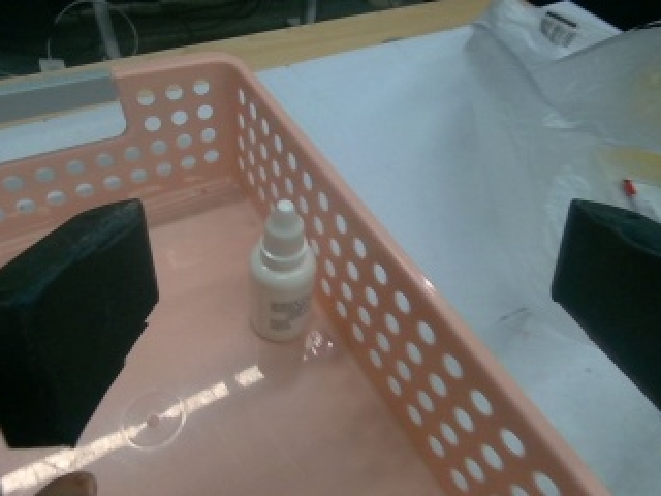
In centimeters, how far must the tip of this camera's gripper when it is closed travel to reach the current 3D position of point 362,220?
7.3

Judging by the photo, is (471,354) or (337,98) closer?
(471,354)

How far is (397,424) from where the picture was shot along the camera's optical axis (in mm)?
207

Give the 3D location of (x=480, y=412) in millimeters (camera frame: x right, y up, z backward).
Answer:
(51, -56, -153)

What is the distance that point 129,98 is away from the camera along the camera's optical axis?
23.2 centimetres

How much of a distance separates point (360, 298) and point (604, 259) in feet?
0.422

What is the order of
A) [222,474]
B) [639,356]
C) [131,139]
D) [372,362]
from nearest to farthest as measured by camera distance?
[639,356]
[222,474]
[372,362]
[131,139]

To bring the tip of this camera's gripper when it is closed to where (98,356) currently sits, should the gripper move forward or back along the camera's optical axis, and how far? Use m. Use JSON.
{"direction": "back", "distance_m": 0.036}

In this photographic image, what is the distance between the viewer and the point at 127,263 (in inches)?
3.19

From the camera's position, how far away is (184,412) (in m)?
0.204

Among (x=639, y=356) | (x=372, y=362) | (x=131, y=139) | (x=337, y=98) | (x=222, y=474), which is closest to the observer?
(x=639, y=356)

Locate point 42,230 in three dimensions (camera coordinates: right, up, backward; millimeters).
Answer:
(-163, 10, -254)

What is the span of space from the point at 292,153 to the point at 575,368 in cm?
18.8

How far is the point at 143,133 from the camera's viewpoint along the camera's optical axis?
24.8cm

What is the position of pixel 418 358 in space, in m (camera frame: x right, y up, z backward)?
(0.034, -0.043, -0.175)

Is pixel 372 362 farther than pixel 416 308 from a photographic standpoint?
Yes

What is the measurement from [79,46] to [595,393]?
1737mm

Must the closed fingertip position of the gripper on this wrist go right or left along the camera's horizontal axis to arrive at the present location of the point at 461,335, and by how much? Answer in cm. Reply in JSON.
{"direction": "right", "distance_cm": 3.9}

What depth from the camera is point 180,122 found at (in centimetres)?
25.6

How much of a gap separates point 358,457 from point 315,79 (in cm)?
30.7

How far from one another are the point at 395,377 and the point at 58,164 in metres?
0.203

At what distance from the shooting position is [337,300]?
0.223 meters

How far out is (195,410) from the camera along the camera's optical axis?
0.670 ft

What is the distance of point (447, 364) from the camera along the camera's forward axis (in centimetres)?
16.0

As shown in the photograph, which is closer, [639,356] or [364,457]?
[639,356]

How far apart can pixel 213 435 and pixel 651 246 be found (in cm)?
18.4

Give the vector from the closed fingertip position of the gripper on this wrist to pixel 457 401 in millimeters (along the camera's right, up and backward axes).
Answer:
(41, -60, -54)
